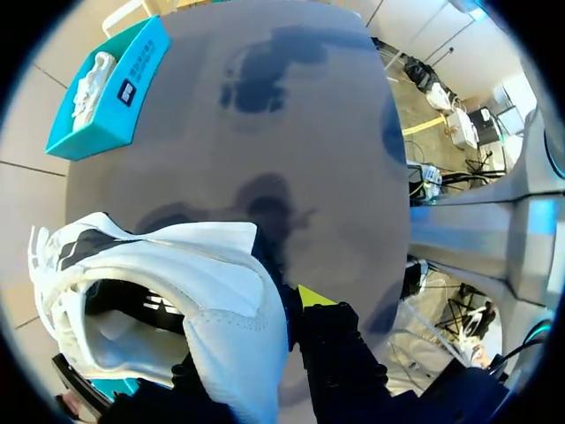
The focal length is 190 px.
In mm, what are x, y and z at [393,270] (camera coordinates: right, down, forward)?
(254, 124, 355)

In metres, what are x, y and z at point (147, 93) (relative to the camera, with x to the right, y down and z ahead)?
(-0.336, -0.311, 0.303)

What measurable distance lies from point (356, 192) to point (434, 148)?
1.686m

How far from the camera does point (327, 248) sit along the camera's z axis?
0.341 meters

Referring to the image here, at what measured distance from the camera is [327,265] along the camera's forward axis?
34.2 cm

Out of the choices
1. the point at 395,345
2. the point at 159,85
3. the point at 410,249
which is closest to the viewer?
the point at 159,85

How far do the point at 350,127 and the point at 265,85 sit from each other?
20.5cm

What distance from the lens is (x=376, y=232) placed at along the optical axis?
0.350 meters

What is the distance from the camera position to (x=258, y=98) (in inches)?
12.92

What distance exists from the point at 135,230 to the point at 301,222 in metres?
0.347

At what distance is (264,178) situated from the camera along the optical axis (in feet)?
1.085

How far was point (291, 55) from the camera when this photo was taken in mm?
334

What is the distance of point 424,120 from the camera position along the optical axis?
1.228 metres

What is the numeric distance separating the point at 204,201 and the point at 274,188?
5.13 inches

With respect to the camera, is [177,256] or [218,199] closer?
[177,256]

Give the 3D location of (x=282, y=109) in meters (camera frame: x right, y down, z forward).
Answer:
(0.002, -0.213, 0.333)

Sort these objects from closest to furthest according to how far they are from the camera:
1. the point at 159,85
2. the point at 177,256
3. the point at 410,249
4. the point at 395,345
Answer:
1. the point at 177,256
2. the point at 159,85
3. the point at 410,249
4. the point at 395,345

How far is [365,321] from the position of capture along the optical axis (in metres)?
0.351

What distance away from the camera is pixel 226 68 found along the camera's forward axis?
0.321m

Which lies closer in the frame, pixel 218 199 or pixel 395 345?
pixel 218 199

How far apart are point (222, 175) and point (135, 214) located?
0.701ft

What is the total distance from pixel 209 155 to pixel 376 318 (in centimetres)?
50.9

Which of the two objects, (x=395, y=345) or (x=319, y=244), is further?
(x=395, y=345)
